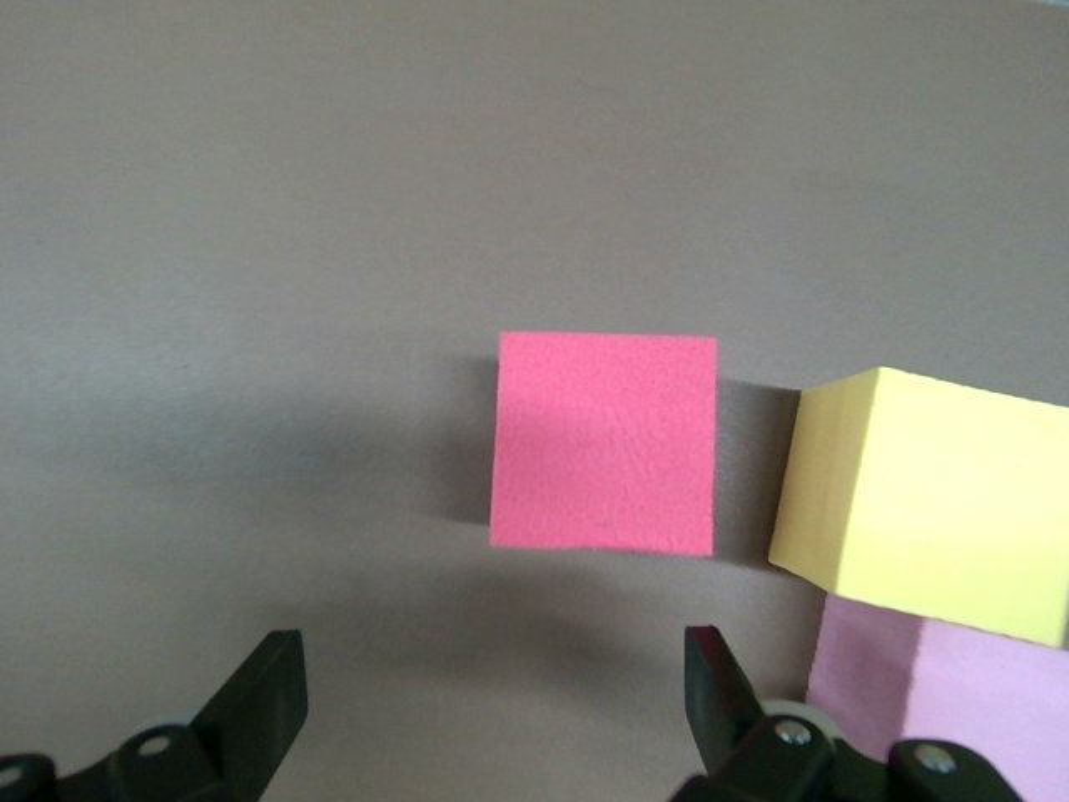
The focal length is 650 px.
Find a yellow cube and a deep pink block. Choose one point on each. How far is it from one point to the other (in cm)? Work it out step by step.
Yellow cube: pixel (926, 500), depth ≈ 17.3 cm
Deep pink block: pixel (607, 416), depth ≈ 18.0 cm
Offset across the image ≈ 8.9 cm
Depth offset = 18.0 - 17.3 = 0.7 cm
Total distance = √(offset across the image² + depth offset²) = √(8.9² + 0.7²) = 8.9 cm
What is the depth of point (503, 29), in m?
0.25
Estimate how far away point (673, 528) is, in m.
0.17
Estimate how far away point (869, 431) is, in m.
0.17
